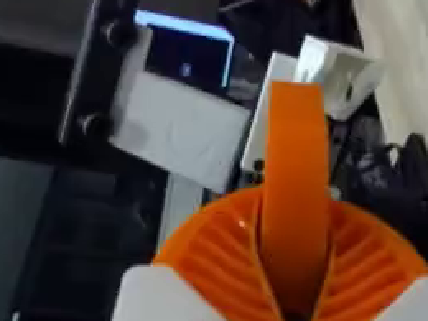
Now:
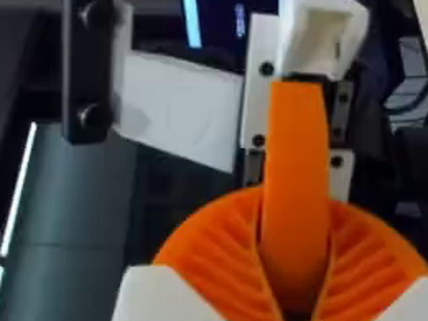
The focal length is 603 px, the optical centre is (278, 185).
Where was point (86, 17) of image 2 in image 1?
[109, 33]
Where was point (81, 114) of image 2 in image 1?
[83, 121]
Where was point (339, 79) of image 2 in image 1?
[341, 120]
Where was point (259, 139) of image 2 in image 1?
[259, 163]
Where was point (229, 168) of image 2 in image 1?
[221, 188]
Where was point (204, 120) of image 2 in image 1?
[206, 143]
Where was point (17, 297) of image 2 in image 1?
out of view
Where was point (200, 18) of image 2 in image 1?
hidden
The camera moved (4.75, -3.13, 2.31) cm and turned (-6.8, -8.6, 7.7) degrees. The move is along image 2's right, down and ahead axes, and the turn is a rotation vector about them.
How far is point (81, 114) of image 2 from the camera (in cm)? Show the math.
Same point in image 1: (83, 121)
Lens distortion: small
Without the rotation = (83, 121) rotated by (6.8, 8.6, -7.7) degrees = (165, 72)
Shift in x = 165 - 81 = 84 px
Pixels from centre = 165 - 278 = -113 px
Depth = (focal length * move right - pixels from centre * move ahead) / shift = (603 * 4.75 - (-113) * 2.31) / 84 = (2864.25 - (-261.03)) / 84 = 3125.28 / 84 = 37.2 cm
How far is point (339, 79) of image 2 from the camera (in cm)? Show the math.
Same point in image 1: (341, 120)
Lens distortion: small
Without the rotation = (341, 120) rotated by (6.8, 8.6, -7.7) degrees = (422, 29)
Shift in x = 422 - 339 = 83 px
Pixels from centre = 422 - 278 = 144 px
Depth = (focal length * move right - pixels from centre * move ahead) / shift = (603 * 4.75 - 144 * 2.31) / 83 = (2864.25 - 332.64) / 83 = 2531.61 / 83 = 30.5 cm
